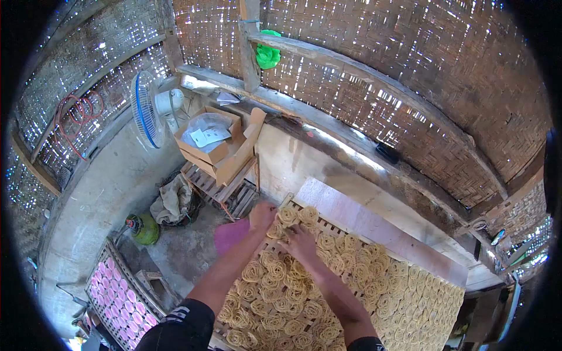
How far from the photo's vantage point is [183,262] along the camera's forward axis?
1.05 m

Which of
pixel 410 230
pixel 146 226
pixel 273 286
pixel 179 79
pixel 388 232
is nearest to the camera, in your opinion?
pixel 273 286

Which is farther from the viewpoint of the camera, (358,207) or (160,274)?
(160,274)

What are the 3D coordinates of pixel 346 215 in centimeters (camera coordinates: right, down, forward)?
(25.5, 16.6, 66.5)

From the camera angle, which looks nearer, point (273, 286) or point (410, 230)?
point (273, 286)

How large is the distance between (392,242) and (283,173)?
693 millimetres

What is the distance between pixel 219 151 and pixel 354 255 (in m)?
0.70

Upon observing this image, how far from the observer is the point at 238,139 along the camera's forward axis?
2.875 ft

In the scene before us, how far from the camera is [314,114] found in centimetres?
71.5

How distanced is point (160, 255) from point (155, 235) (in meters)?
0.16

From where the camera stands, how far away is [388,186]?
2.282 ft

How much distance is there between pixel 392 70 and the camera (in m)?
0.44

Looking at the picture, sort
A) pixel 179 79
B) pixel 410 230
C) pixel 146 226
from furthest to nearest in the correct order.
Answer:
pixel 146 226 > pixel 179 79 > pixel 410 230

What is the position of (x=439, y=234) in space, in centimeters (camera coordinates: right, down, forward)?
(77.5, 30.2, 58.5)

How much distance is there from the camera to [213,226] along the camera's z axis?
1.23m

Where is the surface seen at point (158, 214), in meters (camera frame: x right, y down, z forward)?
(-0.942, 0.319, 1.108)

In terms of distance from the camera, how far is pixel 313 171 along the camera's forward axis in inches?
34.31

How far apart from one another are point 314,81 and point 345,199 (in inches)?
19.55

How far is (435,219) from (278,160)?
0.90 metres

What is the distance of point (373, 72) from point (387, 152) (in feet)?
1.11

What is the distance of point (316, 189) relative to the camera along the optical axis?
0.71 metres

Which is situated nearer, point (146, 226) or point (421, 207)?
point (421, 207)

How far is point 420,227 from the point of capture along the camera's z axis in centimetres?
67.4
